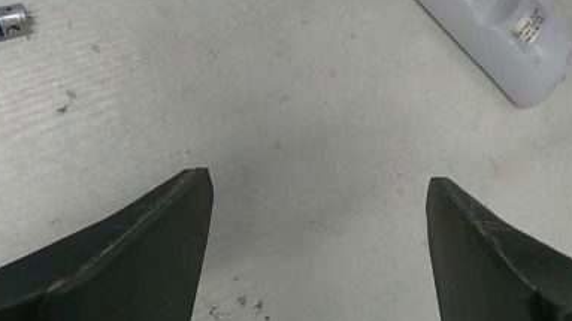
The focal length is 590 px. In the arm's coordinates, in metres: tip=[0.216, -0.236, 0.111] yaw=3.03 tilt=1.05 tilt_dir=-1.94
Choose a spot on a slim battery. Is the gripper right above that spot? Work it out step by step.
Slim battery: at (8, 23)
Spot straight below the gripper: (229, 186)
Error right in the image ≈ -0.082 m
Error up in the image ≈ 0.055 m
Image right, in the arm's axes = (cos(yaw), sin(yaw)) = (cos(3.03), sin(3.03)) = (-0.994, 0.111)
Image up, in the arm's axes = (-sin(yaw), cos(yaw)) = (-0.111, -0.994)
Move = error right · image right + error up · image up = -0.082 · (-0.994, 0.111) + 0.055 · (-0.111, -0.994) = (0.075, -0.064) m
Target = tip + move = (0.216, -0.236) + (0.075, -0.064) = (0.291, -0.300) m
Distance to move = √(0.075² + (-0.064)²) = 0.099 m
Lined up (within 0.02 m)? 0.099 ≥ 0.02, so no
